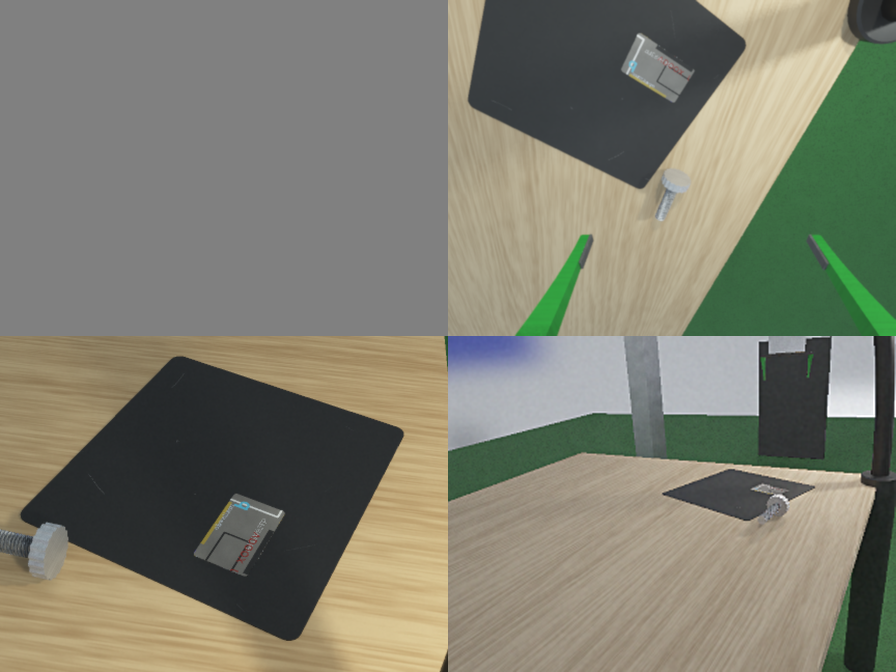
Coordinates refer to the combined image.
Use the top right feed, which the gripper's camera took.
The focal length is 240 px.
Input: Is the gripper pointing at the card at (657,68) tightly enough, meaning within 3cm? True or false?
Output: false
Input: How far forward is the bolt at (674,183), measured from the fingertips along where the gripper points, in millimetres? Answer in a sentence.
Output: The fingertips would draw level with the bolt at (674,183) after a forward move of 239mm.
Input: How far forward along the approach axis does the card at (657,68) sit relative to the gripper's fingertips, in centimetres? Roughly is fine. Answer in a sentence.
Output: To be level with the card at (657,68), the gripper must still advance 28cm.
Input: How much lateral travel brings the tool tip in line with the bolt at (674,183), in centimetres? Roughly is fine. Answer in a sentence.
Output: The left/right gap between the gripper fingers and the bolt at (674,183) measures 1cm left.
